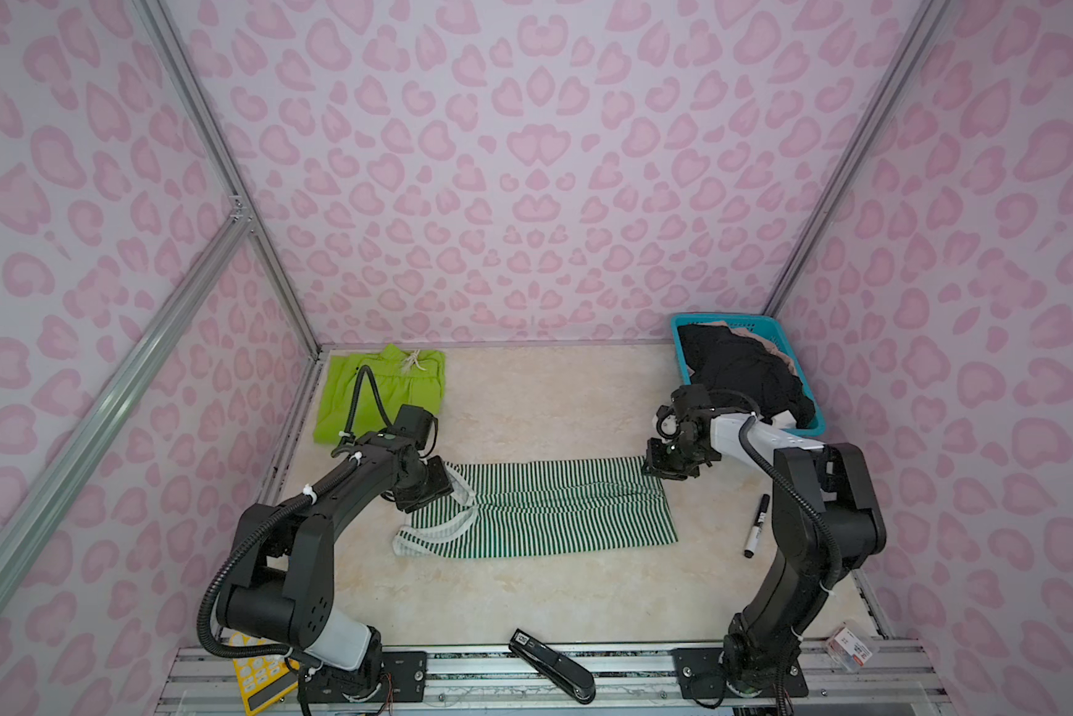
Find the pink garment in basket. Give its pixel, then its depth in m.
(742, 330), 1.146 m
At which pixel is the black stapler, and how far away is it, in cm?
(570, 677), 69.8 cm
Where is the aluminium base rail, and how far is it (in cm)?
(899, 689), 73.5 cm
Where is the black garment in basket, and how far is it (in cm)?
(781, 393), 99.3 cm
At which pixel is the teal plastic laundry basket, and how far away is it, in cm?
(769, 330), 113.2 cm
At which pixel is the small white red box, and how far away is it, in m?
(844, 649), 0.753 m
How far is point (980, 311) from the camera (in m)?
0.682
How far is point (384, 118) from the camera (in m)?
0.854
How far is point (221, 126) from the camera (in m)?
0.848
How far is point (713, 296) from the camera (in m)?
1.158
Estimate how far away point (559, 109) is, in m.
0.846
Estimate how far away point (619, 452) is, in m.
1.018
